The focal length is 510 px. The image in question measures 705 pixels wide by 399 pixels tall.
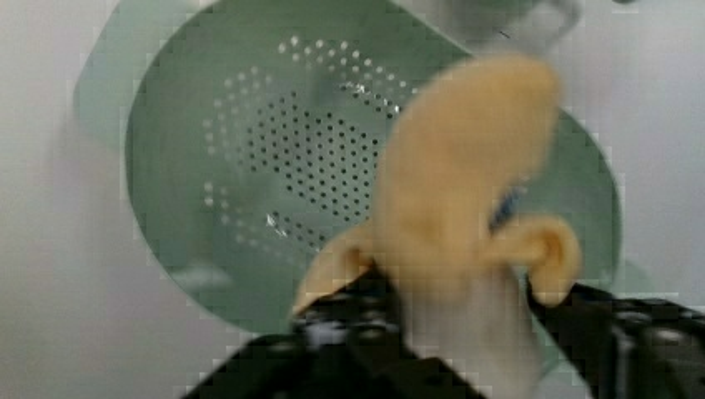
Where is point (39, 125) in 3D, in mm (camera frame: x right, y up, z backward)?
(-232, 50, -371)

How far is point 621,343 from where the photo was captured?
117 mm

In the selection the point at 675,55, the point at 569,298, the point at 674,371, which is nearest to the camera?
the point at 674,371

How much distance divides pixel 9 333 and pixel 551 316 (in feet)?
1.227

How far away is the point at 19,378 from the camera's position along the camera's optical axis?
14.13 inches

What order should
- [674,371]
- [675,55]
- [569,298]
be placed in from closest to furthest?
[674,371]
[569,298]
[675,55]

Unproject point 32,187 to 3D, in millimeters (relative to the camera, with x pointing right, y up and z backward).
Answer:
(-235, 5, -368)

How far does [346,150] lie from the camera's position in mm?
339

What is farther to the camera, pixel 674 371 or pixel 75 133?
pixel 75 133

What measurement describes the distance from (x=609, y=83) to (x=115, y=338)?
1.226ft

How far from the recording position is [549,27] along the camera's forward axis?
1.119 feet

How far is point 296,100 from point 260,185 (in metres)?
0.061

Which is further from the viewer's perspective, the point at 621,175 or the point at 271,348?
the point at 621,175

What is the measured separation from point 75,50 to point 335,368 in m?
0.360

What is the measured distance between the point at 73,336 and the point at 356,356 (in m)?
0.329

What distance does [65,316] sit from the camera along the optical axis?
1.179 ft

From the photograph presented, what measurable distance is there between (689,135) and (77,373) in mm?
438

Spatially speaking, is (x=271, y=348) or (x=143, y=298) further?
(x=143, y=298)

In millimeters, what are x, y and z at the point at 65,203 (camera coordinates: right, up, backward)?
(-209, -7, -365)

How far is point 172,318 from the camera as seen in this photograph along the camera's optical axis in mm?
352

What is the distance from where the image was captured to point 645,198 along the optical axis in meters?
0.330

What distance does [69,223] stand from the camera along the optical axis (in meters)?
0.364

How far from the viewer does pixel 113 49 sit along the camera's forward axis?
368 mm
